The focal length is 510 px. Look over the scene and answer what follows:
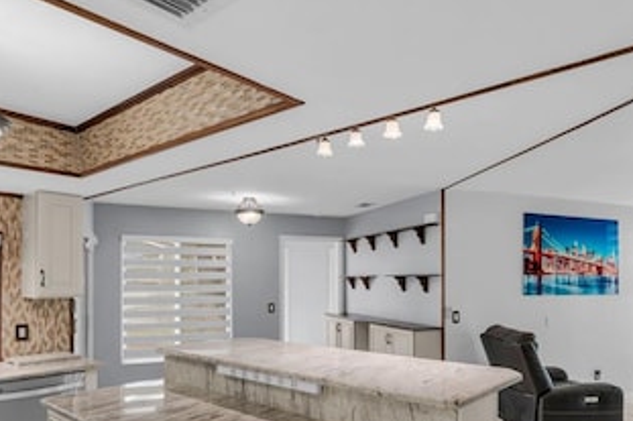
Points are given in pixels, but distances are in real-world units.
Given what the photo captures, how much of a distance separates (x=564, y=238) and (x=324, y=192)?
3122 mm

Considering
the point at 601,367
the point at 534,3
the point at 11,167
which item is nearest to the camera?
the point at 534,3

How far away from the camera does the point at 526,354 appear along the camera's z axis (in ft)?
14.2

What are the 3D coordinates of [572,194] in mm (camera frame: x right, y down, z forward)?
(3086, -161, 5994)

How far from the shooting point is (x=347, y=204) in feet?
20.3

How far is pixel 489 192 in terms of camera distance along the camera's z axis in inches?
227

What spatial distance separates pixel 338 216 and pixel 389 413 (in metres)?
5.32

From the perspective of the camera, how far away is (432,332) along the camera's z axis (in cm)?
527

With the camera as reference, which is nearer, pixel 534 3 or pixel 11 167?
pixel 534 3

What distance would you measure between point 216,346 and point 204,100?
1.44m

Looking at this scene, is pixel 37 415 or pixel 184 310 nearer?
pixel 37 415

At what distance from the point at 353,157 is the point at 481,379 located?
2481 millimetres

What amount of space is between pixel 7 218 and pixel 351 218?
425 centimetres

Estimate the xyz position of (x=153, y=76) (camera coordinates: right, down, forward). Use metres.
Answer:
(-0.86, -0.69, 2.83)

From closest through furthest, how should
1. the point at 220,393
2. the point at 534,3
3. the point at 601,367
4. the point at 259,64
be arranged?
the point at 534,3 < the point at 259,64 < the point at 220,393 < the point at 601,367

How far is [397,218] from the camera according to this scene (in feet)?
20.3

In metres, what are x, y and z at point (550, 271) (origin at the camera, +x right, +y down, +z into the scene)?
(2.86, 0.77, 5.99)

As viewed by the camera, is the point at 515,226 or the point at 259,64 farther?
the point at 515,226

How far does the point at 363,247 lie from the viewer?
688 cm

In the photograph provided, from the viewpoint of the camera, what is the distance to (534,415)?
4368 millimetres

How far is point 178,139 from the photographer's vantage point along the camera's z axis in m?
2.97

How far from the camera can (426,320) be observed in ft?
18.3

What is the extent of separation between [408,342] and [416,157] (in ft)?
6.83
